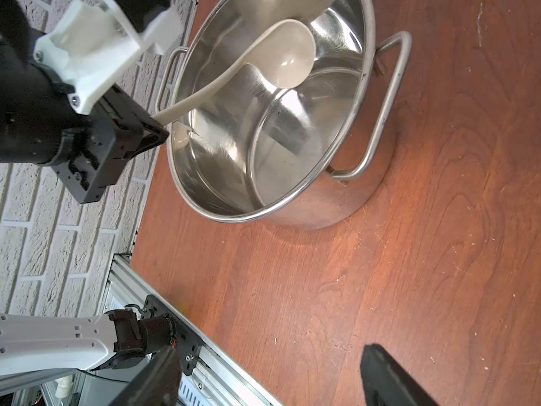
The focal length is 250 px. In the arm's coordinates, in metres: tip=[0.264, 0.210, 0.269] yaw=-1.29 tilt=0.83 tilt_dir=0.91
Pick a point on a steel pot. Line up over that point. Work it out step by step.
Steel pot: at (283, 155)
Going straight down, the gripper lands at: (388, 295)
Gap right in the image ≈ -0.147 m
Gap up in the image ≈ 0.204 m
Image right, in the arm's axes = (cos(yaw), sin(yaw)) = (cos(-1.29), sin(-1.29)) = (0.277, -0.961)
Image up, in the arm's axes = (-sin(yaw), cos(yaw)) = (0.961, 0.277)
Move = gap right × image right + gap up × image up = -0.147 × (0.277, -0.961) + 0.204 × (0.961, 0.277) = (0.155, 0.198) m
New position = tip + move = (0.264, 0.210) + (0.155, 0.198) = (0.419, 0.408) m
Length of the move = √(0.155² + 0.198²) = 0.251 m
Lined up already (within 0.02 m)? 0.251 ≥ 0.02, so no
